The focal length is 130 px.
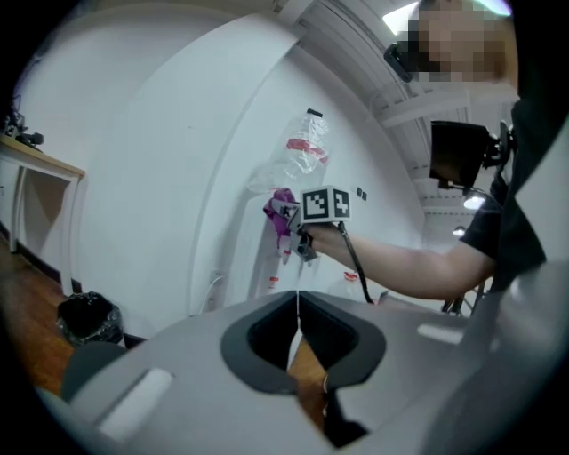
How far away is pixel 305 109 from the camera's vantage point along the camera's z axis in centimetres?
94.2

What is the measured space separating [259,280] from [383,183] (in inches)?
81.46

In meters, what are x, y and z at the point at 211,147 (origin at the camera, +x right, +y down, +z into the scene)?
(-0.311, -0.299, 0.433)

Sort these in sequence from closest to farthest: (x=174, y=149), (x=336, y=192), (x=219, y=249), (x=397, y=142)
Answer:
(x=336, y=192), (x=174, y=149), (x=219, y=249), (x=397, y=142)

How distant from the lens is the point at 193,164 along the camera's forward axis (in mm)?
406

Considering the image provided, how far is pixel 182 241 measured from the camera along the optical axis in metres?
0.401

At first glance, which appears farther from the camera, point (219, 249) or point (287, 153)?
point (219, 249)

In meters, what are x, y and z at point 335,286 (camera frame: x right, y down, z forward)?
(0.386, 0.538, 1.059)

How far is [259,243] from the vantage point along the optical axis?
14.29 inches

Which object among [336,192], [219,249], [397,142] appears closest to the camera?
[336,192]

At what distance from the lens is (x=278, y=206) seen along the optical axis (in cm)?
32.0

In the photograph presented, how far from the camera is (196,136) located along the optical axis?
39.9cm

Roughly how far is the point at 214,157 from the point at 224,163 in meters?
0.239

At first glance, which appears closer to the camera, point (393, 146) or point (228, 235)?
point (228, 235)

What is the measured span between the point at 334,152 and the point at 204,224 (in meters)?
1.203

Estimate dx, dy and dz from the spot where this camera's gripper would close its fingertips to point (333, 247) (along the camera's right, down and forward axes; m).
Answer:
(0.071, -0.011, 0.127)

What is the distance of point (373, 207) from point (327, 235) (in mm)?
1602

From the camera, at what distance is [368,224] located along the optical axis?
1434mm

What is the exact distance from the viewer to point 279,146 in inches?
20.14

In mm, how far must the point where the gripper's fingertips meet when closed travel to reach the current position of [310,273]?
432

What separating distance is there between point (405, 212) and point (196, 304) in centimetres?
337.4

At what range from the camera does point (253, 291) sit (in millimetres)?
357

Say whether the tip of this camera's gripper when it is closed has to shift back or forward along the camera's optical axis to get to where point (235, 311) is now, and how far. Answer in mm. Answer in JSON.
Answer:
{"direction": "back", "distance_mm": 41}

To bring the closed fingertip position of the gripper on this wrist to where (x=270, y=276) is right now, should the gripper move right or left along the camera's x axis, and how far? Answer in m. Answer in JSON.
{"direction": "left", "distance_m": 0.074}

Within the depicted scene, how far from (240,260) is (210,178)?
13.06 inches

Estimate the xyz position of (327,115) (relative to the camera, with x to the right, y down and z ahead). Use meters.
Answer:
(0.362, -1.075, 1.081)

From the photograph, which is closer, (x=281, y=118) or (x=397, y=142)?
(x=281, y=118)
